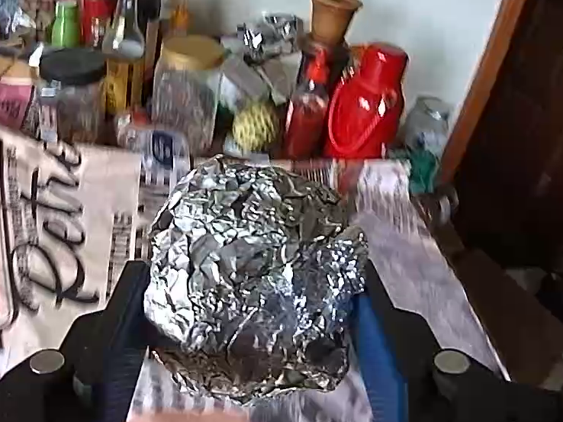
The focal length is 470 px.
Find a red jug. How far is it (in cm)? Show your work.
Position in the image: (365, 108)
Edge pixels: (361, 158), (372, 44)
Apparent size = sqrt((372 - 361)**2 + (158 - 44)**2) = 115 px
Physical size ~ 16.2 cm
Depth = focal length * physical size / apparent size = 470 * 16.2 / 115 = 66.2 cm
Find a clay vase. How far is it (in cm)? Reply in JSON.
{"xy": [332, 8], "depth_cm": 66.6}
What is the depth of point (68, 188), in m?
0.573
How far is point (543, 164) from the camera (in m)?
1.656
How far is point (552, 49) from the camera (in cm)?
154.4
